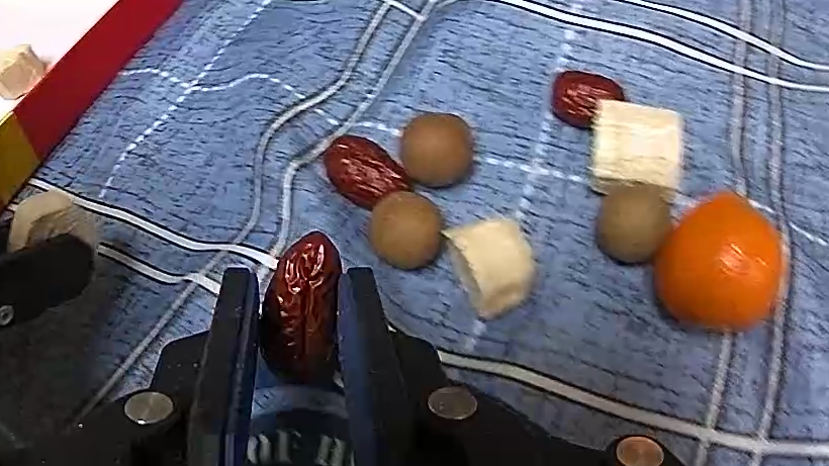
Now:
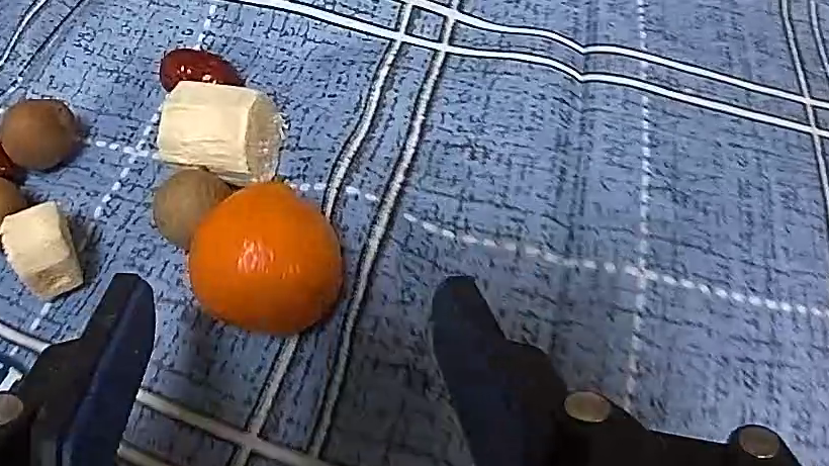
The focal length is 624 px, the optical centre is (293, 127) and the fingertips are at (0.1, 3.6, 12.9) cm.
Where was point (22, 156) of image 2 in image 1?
[421, 173]
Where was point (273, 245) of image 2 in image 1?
[748, 252]
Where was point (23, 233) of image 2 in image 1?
[489, 248]
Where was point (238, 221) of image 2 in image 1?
[709, 233]
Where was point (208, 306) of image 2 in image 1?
[674, 313]
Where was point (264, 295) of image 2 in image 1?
[744, 294]
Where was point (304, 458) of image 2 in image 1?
[755, 441]
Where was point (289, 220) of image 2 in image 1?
[758, 230]
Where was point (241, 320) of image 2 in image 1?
[711, 323]
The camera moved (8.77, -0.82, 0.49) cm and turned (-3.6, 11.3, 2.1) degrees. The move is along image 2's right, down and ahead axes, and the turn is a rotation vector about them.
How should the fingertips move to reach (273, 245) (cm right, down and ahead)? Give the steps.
In image 1: (748, 252)
Lens distortion: too large to triangulate
Estimated depth ≈ 13.0 cm
Right of the camera = (x - centre x) · depth / focal length = (273 - 293) · 13.0 / 624 = -0.4 cm
Down from the camera = (y - centre y) · depth / focal length = (245 - 127) · 13.0 / 624 = 2.5 cm
From the fingertips = (right, down, depth) - fingertips = (-0.4, 2.5, 13.0) - (0.1, 3.6, 12.9) = (-0.5, -1.1, 0.1) cm
Between the fingers? maybe
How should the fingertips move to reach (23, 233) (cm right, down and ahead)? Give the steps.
In image 1: (489, 248)
Lens distortion: too large to triangulate
Estimated depth ≈ 14.7 cm
Right of the camera ≈ -6.9 cm
Down from the camera ≈ 2.7 cm
From the fingertips = (right, down, depth) - fingertips = (-6.9, 2.7, 14.7) - (0.1, 3.6, 12.9) = (-7.0, -0.9, 1.8) cm
Between the fingers? no
